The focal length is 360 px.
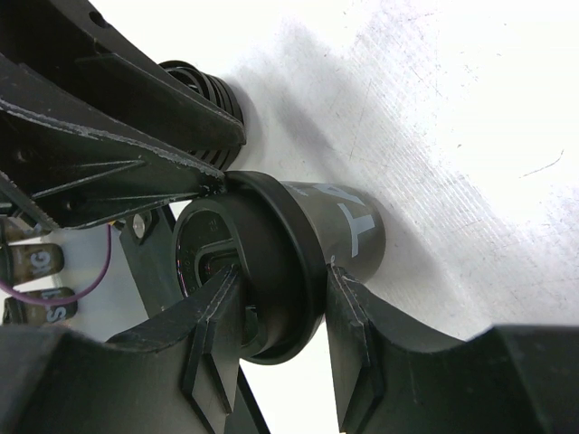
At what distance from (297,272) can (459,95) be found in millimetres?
124

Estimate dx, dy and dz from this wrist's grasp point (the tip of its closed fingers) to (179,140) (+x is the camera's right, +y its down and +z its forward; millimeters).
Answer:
(-53, -57, 33)

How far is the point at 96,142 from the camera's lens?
13.0 cm

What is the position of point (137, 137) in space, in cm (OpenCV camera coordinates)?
(-5.7, -3.0, 13.5)

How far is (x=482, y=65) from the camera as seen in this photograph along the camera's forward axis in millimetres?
169

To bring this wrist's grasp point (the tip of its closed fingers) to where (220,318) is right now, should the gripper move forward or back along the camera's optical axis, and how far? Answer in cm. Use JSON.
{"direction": "back", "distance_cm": 6.1}

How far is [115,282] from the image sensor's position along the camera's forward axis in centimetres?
53.7

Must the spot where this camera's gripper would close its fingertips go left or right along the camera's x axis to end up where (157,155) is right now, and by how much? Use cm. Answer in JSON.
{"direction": "left", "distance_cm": 4.8}

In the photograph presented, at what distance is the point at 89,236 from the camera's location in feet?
1.976

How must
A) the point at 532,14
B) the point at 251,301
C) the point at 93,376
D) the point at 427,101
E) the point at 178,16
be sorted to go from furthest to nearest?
the point at 178,16
the point at 427,101
the point at 532,14
the point at 251,301
the point at 93,376

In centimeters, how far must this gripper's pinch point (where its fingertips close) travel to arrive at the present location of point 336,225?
3.5

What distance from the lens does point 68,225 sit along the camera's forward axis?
0.507 ft

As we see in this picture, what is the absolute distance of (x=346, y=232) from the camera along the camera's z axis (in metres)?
0.174

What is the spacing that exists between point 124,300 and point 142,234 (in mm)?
148

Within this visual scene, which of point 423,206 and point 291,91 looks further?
point 291,91

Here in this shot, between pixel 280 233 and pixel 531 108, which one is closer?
pixel 280 233

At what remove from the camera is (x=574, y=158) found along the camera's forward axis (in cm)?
14.9

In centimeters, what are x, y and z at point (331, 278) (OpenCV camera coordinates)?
(1.6, 2.2, 12.8)

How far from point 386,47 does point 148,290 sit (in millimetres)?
394

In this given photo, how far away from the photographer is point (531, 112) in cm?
15.8

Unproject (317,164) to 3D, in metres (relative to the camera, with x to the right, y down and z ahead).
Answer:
(0.021, -0.035, 0.245)

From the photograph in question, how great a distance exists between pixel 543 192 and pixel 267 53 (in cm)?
20.2

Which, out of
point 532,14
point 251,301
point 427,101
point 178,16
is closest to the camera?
point 251,301

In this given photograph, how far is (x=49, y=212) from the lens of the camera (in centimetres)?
15.0

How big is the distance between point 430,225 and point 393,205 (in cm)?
2.4

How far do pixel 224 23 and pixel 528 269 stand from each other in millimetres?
282

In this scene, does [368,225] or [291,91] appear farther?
[291,91]
